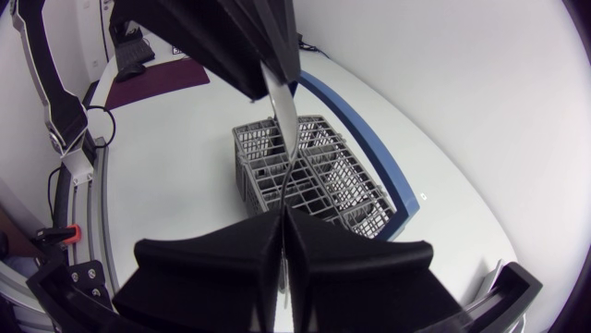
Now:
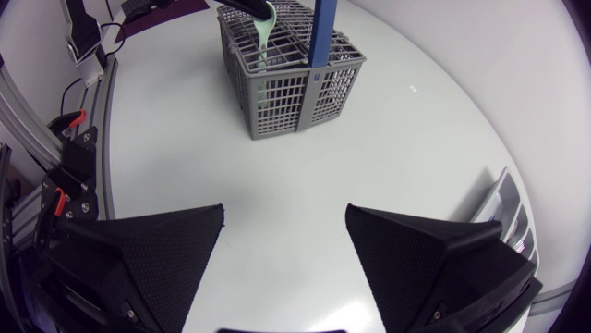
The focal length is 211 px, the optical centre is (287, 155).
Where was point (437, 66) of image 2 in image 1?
[441, 153]
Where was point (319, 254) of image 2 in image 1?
out of view
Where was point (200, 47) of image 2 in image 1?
[205, 151]
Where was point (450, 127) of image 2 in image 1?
[454, 230]
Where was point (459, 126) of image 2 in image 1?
[461, 225]
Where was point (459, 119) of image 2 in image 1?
[461, 217]
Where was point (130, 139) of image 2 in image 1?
hidden
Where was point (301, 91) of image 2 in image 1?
hidden
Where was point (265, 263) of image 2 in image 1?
out of view
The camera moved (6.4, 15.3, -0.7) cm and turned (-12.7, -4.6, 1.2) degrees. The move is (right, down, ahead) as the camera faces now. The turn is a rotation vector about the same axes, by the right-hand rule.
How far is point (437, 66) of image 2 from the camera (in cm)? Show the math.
Same point in image 1: (441, 153)
Lens distortion: too large to triangulate
Depth ≈ 50.3 cm
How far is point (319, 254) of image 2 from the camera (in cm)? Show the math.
Same point in image 1: out of view, so can't triangulate
Depth ≈ 22.2 cm
